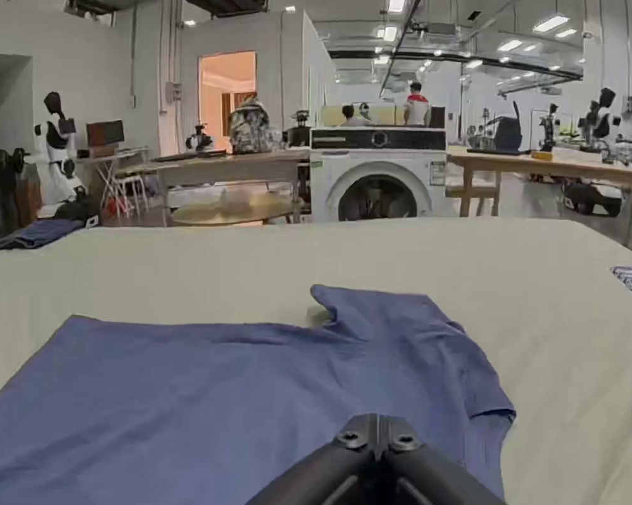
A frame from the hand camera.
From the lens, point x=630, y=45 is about 390.5 centimetres away.
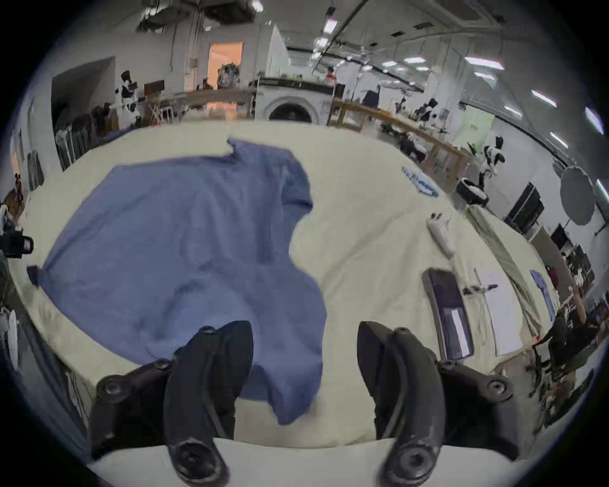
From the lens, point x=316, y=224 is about 30.5 centimetres away.
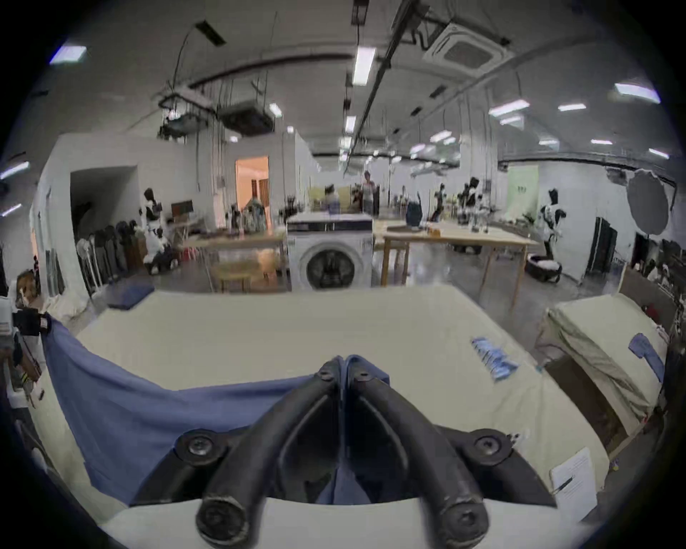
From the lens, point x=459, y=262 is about 322.9 centimetres away.
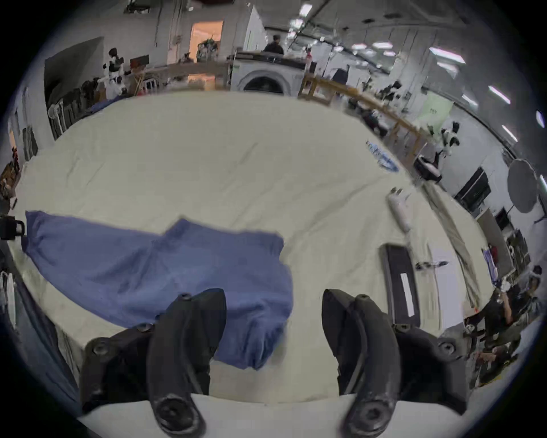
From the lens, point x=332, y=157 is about 39.8 centimetres away.
